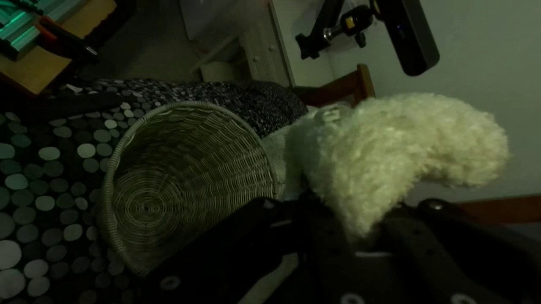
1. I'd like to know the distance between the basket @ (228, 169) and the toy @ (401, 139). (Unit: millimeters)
522
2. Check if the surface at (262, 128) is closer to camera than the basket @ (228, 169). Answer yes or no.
no
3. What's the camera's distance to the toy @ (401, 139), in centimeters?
12
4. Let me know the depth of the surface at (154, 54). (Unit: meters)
1.62
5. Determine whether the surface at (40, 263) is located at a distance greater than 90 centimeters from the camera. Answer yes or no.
no
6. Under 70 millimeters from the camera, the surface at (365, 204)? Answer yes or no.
no
